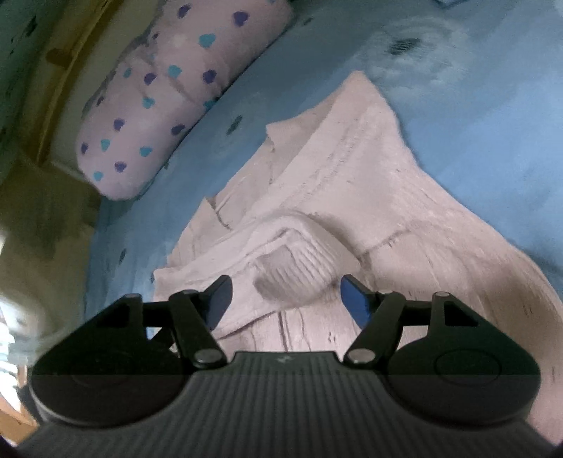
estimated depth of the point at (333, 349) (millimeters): 191
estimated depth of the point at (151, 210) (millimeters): 704
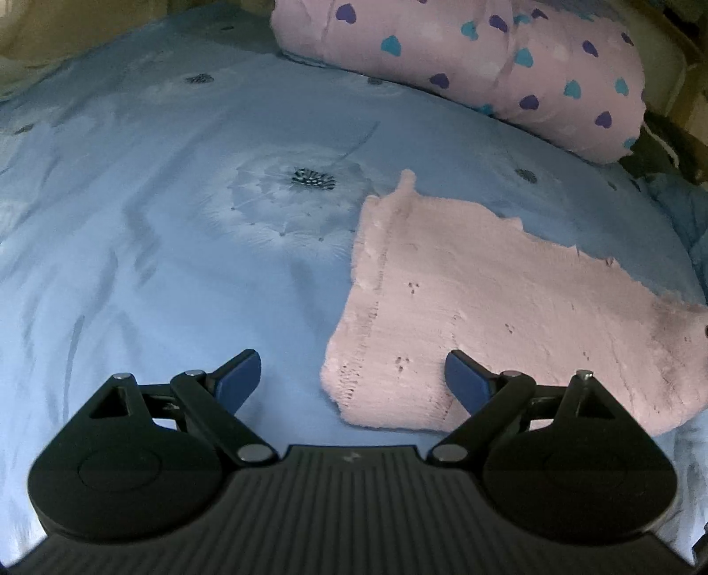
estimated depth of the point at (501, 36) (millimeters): 467
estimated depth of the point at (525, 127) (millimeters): 607
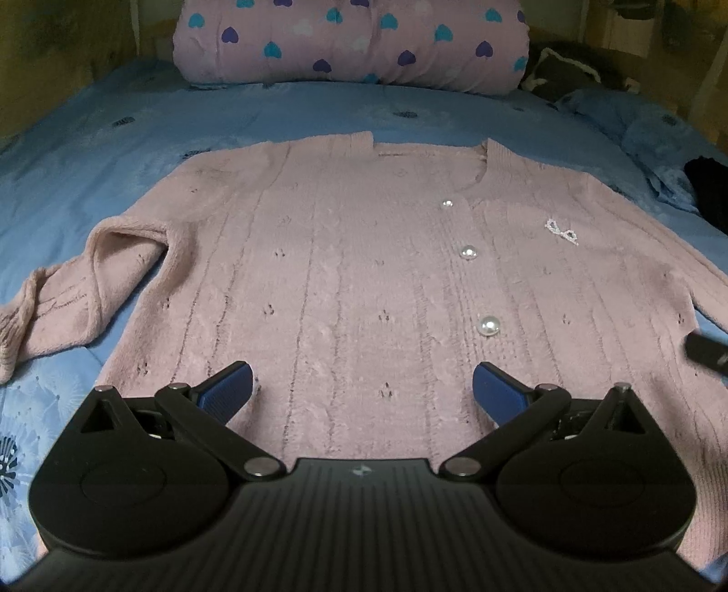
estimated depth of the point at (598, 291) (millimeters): 232
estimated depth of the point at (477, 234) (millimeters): 267
